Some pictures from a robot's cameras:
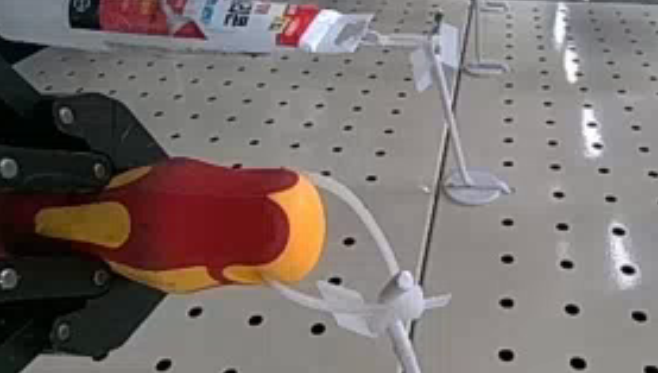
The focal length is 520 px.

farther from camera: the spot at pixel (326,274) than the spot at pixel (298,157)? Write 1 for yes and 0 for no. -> 0
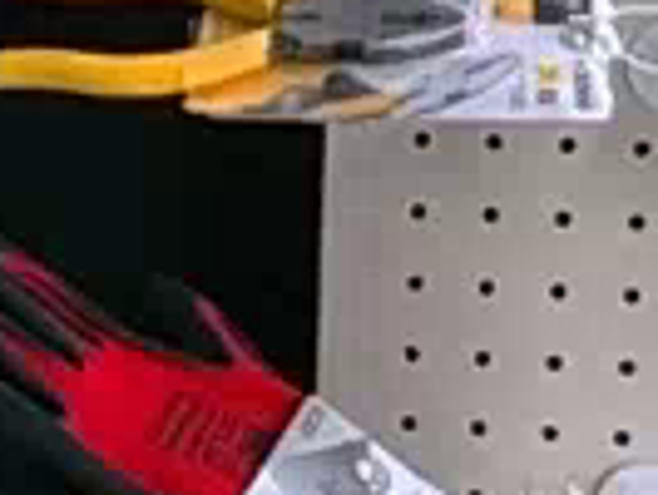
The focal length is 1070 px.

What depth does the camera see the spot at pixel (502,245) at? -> 43.1 centimetres
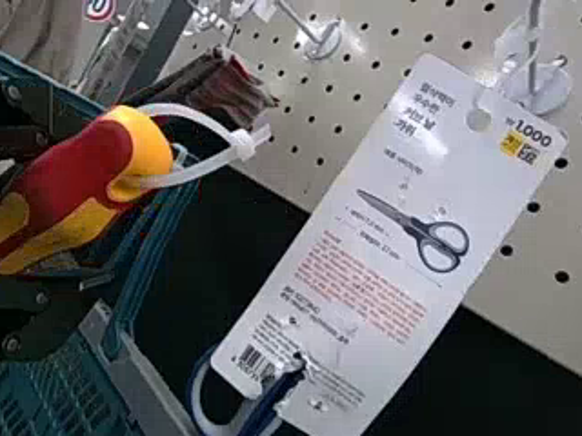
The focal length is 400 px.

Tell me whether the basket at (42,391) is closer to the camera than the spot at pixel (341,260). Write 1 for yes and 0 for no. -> 0
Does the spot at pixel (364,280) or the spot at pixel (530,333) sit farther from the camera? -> the spot at pixel (530,333)
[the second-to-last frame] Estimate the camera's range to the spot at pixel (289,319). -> 48.7 centimetres
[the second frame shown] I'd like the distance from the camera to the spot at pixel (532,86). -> 33.6 centimetres
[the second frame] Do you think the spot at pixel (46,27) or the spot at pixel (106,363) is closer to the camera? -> the spot at pixel (106,363)
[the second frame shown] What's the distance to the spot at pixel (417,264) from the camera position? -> 43.7 centimetres
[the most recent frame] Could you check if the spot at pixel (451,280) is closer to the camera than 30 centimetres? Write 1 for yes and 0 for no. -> 1
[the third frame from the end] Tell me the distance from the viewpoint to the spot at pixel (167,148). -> 36.3 centimetres
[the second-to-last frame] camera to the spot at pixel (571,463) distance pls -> 42.9 centimetres
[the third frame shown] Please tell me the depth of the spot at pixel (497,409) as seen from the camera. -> 23.1 centimetres
